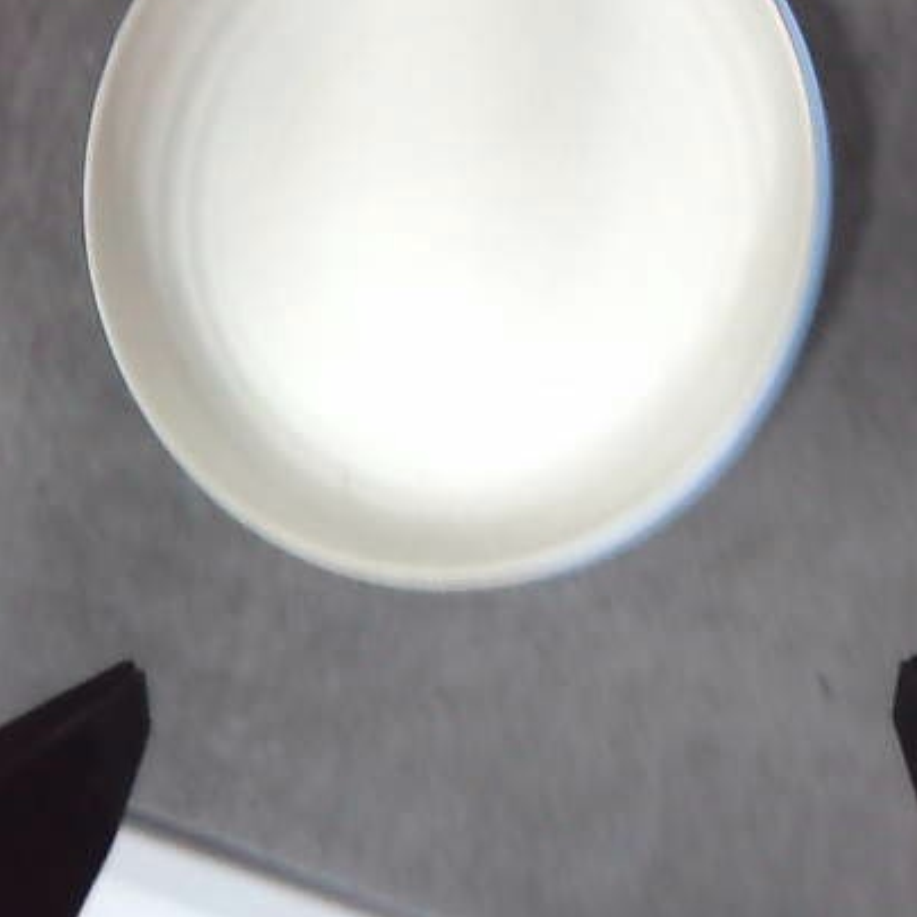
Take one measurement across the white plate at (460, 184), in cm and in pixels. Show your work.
Real size: about 22.0 cm
Edges: (89, 247), (823, 247)
Size in pixels = 823 - 89 = 734 px
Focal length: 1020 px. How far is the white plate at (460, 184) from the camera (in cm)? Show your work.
Distance from the camera = focal length * real size / size in pixels = 1020 * 22.0 / 734 = 30.6 cm
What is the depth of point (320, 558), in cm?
29.6
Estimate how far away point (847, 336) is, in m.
0.28
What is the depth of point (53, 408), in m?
0.36
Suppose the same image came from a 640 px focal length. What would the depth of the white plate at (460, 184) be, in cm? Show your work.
Distance from the camera = focal length * real size / size in pixels = 640 * 22.0 / 734 = 19.2 cm
